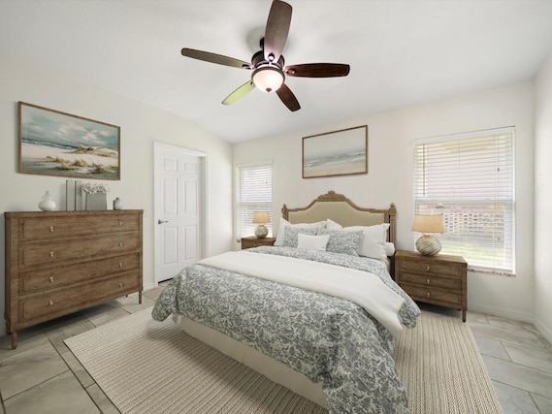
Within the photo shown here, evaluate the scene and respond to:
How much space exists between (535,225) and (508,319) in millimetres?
1073

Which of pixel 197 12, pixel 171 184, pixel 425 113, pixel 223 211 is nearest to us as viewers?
pixel 197 12

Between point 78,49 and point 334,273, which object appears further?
point 78,49

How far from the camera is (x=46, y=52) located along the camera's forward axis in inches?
96.3

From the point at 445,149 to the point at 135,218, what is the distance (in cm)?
405

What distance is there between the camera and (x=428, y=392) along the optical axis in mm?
1547

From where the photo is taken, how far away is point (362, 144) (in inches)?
137

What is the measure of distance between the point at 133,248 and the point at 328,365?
274cm

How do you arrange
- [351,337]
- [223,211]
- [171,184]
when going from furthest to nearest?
[223,211] > [171,184] > [351,337]

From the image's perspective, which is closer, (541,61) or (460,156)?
(541,61)

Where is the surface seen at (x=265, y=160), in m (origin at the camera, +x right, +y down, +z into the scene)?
(-0.20, -0.90, 4.54)

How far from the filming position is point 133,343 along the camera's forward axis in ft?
7.21

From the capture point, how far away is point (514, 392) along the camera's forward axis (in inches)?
60.4

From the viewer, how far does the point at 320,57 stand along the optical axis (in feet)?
7.81

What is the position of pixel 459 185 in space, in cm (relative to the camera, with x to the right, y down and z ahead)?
(227, -26, 283)

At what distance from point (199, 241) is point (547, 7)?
4992 millimetres

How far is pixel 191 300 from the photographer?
6.90 feet

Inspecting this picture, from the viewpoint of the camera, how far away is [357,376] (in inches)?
47.2

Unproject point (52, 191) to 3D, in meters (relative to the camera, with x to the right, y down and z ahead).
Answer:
(-2.51, -0.17, 2.72)

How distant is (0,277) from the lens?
240cm

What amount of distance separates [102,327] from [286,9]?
3.30 metres

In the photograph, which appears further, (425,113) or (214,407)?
(425,113)

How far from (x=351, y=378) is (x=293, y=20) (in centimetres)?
259
